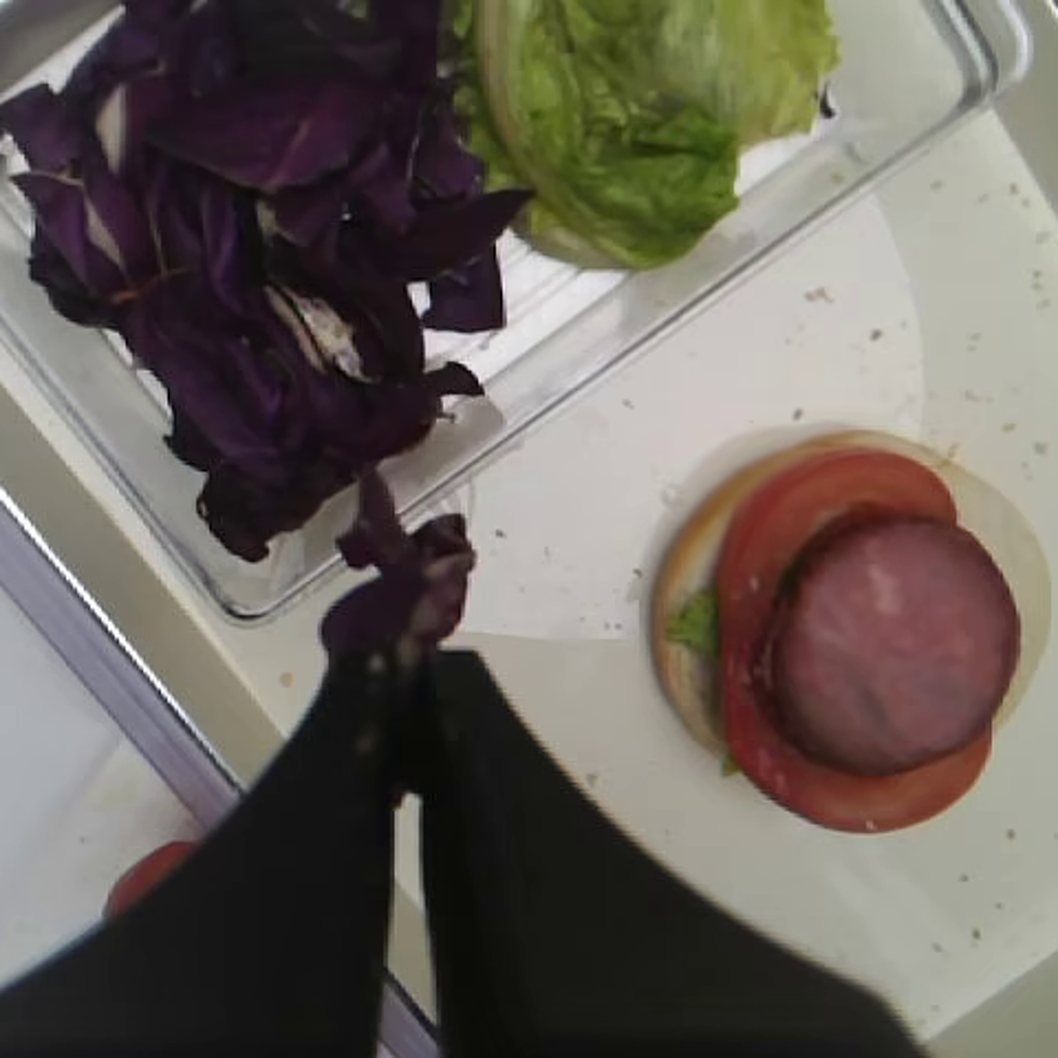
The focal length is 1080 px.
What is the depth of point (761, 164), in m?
0.26
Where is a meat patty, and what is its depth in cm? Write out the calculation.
Pixel: (893, 649)
Edge pixels: (893, 519), (893, 772)
Apparent span = 772 - 519 = 253 px
Actual span: about 5.8 cm
Depth = focal length * actual span / apparent span = 1080 * 5.8 / 253 = 24.8 cm
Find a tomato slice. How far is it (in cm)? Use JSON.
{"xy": [825, 486], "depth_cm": 25.1}
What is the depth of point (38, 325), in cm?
25.6
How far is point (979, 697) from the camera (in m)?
0.25
